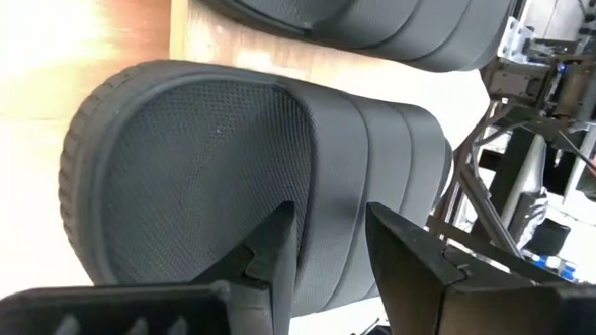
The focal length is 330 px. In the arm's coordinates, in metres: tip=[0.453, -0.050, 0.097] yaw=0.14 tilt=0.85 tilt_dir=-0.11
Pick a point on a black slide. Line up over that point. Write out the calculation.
Black slide: pixel (203, 142)
Going straight down, the gripper lands at: (332, 213)
Gap right in the image ≈ -0.027 m
Gap up in the image ≈ 0.029 m
Image right, in the arm's axes = (cos(yaw), sin(yaw)) = (cos(0.14), sin(0.14)) = (0.990, 0.140)
Image up, in the arm's axes = (-sin(yaw), cos(yaw)) = (-0.140, 0.990)
Move = gap right × image right + gap up × image up = -0.027 × (0.990, 0.140) + 0.029 × (-0.140, 0.990) = (-0.031, 0.025) m
Target = tip + move = (0.453, -0.050) + (-0.031, 0.025) = (0.422, -0.025) m
Length of the move = √((-0.031)² + 0.025²) = 0.040 m
Lined up before moving (within 0.02 m)? 0.040 ≥ 0.02, so no
